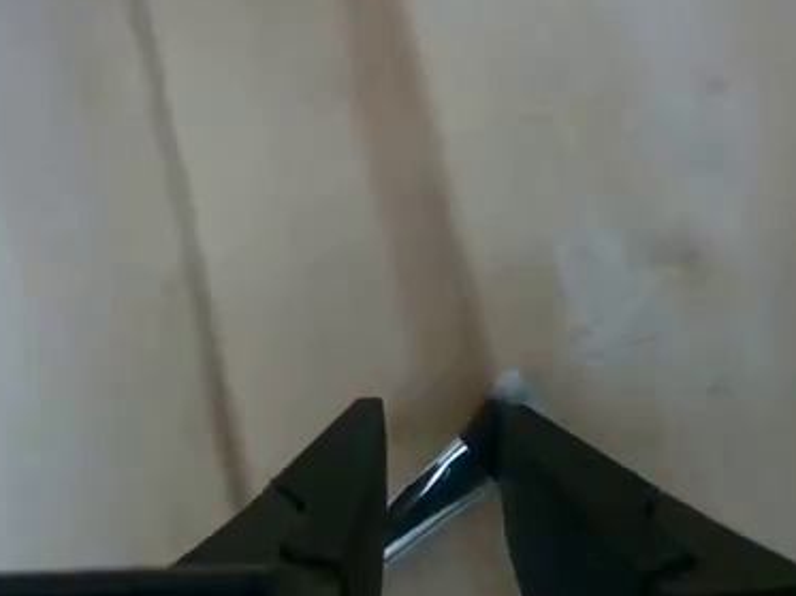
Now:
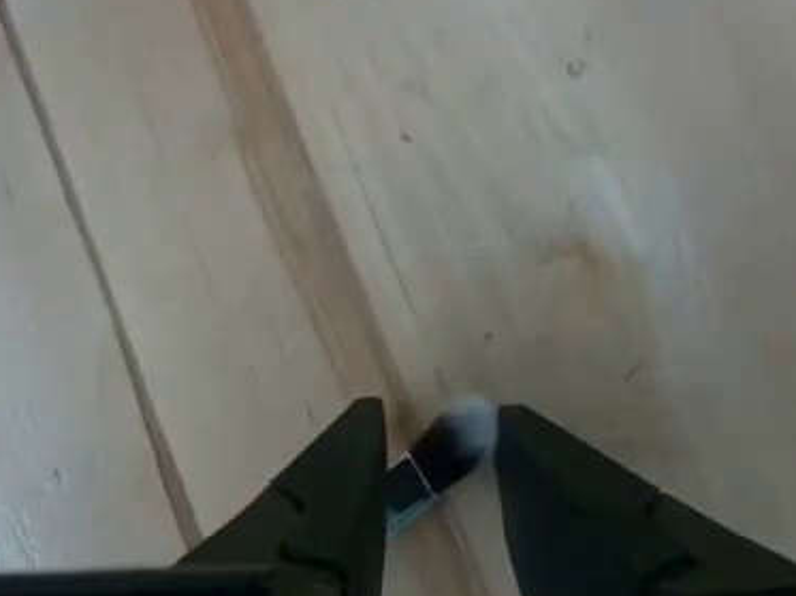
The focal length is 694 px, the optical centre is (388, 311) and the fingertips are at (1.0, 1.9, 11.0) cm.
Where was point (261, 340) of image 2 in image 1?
[352, 302]
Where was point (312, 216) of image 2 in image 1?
[425, 187]
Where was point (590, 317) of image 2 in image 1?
[684, 324]
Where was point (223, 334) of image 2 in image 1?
[309, 290]
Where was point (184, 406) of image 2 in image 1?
[255, 355]
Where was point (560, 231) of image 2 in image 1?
[670, 238]
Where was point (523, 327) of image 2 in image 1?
[620, 325]
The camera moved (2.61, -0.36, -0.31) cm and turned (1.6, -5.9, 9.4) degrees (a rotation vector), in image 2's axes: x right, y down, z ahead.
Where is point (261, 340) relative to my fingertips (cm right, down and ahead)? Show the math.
Match in image 1: (352, 302)
Lens distortion: small
Without the rotation = (352, 302) rotated by (-1.6, 5.9, -9.4) degrees = (424, 321)
Disparity in x = 424 - 261 = 163 px
Pixels from centre = 424 - 388 = 36 px
Depth = (focal length · move right - pixels from centre · move ahead) / disparity = (694 · 2.61 - 36 · (-0.31)) / 163 = (1811.34 - (-11.16)) / 163 = 1822.5 / 163 = 11.2 cm
Right of the camera = (x - centre x) · depth / focal length = (261 - 388) · 11.2 / 694 = -2.0 cm
Down from the camera = (y - centre y) · depth / focal length = (340 - 311) · 11.2 / 694 = 0.5 cm
From the fingertips = (right, down, depth) - fingertips = (-2.0, 0.5, 11.2) - (1.0, 1.9, 11.0) = (-3.0, -1.4, 0.2) cm
Between the fingers? maybe
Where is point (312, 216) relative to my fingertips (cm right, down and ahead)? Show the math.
Match in image 1: (425, 187)
Lens distortion: small
Without the rotation = (425, 187) rotated by (-1.6, 5.9, -9.4) degrees = (477, 196)
Disparity in x = 477 - 312 = 165 px
Pixels from centre = 477 - 388 = 89 px
Depth = (focal length · move right - pixels from centre · move ahead) / disparity = (694 · 2.61 - 89 · (-0.31)) / 165 = (1811.34 - (-27.59)) / 165 = 1838.93 / 165 = 11.1 cm
Right of the camera = (x - centre x) · depth / focal length = (312 - 388) · 11.1 / 694 = -1.2 cm
Down from the camera = (y - centre y) · depth / focal length = (216 - 311) · 11.1 / 694 = -1.5 cm
From the fingertips = (right, down, depth) - fingertips = (-1.2, -1.5, 11.1) - (1.0, 1.9, 11.0) = (-2.2, -3.4, 0.1) cm
Between the fingers? no
